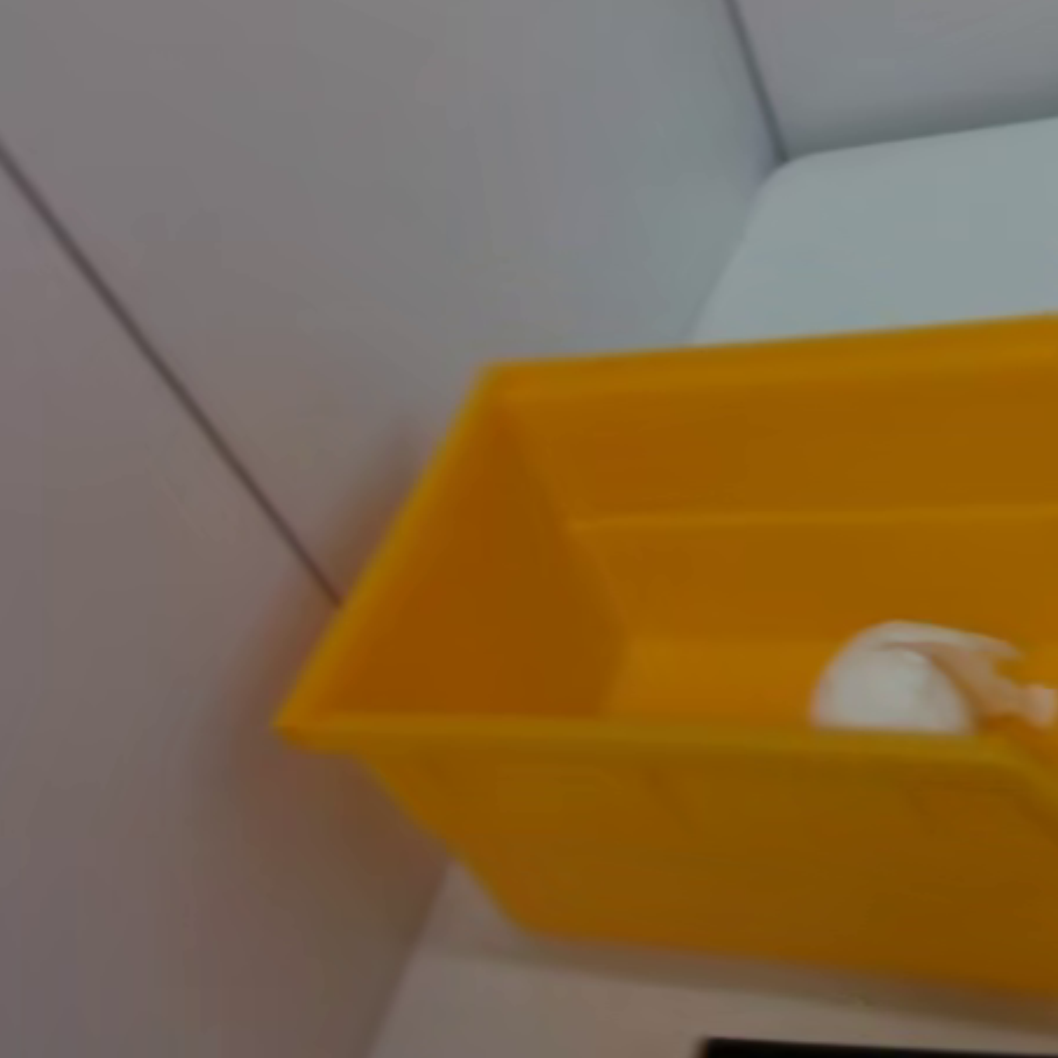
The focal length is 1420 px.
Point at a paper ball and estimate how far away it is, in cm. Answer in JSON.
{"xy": [921, 678], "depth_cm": 38.4}
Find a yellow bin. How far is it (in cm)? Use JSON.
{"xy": [701, 855], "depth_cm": 34.2}
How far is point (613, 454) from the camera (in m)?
0.423
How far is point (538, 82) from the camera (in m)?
0.515
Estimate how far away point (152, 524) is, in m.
0.350
